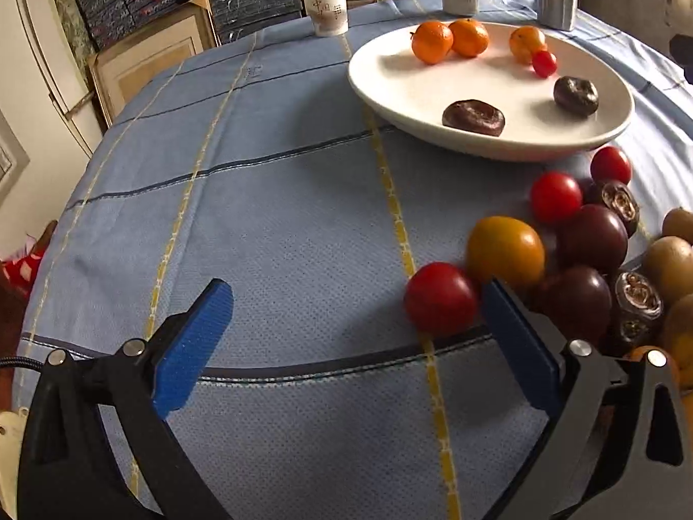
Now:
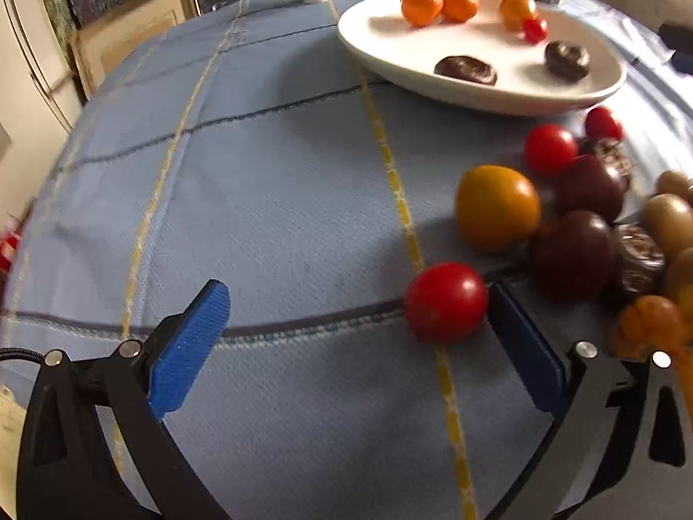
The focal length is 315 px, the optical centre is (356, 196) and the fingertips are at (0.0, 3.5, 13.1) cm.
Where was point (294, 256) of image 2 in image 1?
[303, 304]
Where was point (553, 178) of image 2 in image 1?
[558, 229]
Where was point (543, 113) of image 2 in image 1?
[550, 157]
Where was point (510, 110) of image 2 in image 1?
[517, 158]
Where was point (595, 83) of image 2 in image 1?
[604, 121]
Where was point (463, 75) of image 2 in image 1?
[471, 122]
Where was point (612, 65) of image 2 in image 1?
[621, 97]
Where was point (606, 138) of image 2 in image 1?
[612, 182]
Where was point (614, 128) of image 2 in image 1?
[621, 169]
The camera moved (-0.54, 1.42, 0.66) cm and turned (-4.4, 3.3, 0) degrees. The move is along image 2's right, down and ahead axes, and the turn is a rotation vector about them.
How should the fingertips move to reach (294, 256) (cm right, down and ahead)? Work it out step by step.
Same point in image 1: (303, 304)
Lens distortion: too large to triangulate
Estimated depth ≈ 14.5 cm
Right of the camera ≈ -3.0 cm
Down from the camera ≈ 2.9 cm
Offset = (right, down, depth) - fingertips = (-3.0, 2.9, 14.5) - (0.0, 3.5, 13.1) = (-3.0, -0.6, 1.4) cm
Between the fingers? no
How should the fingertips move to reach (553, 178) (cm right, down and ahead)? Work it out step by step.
Same point in image 1: (558, 229)
Lens distortion: too large to triangulate
Estimated depth ≈ 15.5 cm
Right of the camera ≈ 11.3 cm
Down from the camera ≈ -1.0 cm
Offset = (right, down, depth) - fingertips = (11.3, -1.0, 15.5) - (0.0, 3.5, 13.1) = (11.3, -4.5, 2.4) cm
Between the fingers? no
